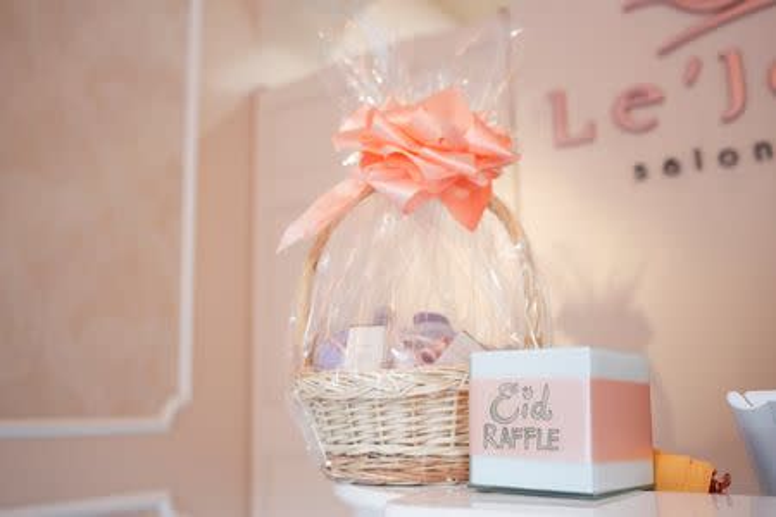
**So is the cellophane wrapping at (413, 254) further from the camera than 2.2 m, would you say? Answer yes or no.**
No

**How far from the camera would you say the gift basket at (411, 257) is in m? No need to be exact. Digits only.**
1.6

**If I'm looking through this camera, how far away is the wicker basket at (395, 404) in m? No need to be exact. Digits only.**
1.4

**Give me the range from the camera to the surface at (759, 21). [m] No need to be exact. Digits only.**
1.9

**Range to the pink bow at (414, 161) in m? No need to be exact. Digits only.**
1.5

**What's the distance from my viewpoint to the surface at (40, 440) in m? No need to be exact. Digits only.**
2.1

**Say whether the white raffle box at (561, 421) sits closer to the lens than the surface at (26, 212) does. Answer yes or no.**
Yes

